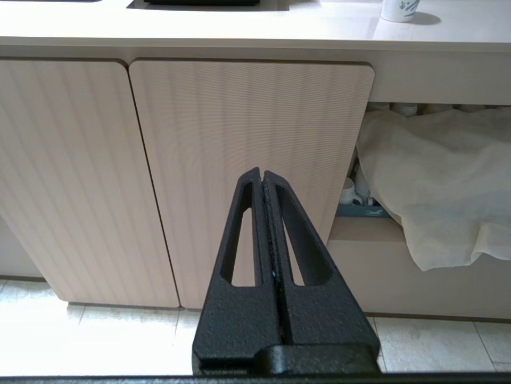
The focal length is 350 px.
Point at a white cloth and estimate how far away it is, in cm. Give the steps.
Position in the image: (469, 171)
Edges: (464, 113), (466, 264)
Size in pixels = √((466 - 464)² + (264 - 113)²) = 151 px
Real size ≈ 38.8 cm
Depth = focal length · real size / size in pixels = 350 · 38.8 / 151 = 89.9 cm
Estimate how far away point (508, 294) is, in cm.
100.3
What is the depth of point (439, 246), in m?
0.87
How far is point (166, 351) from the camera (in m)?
1.09
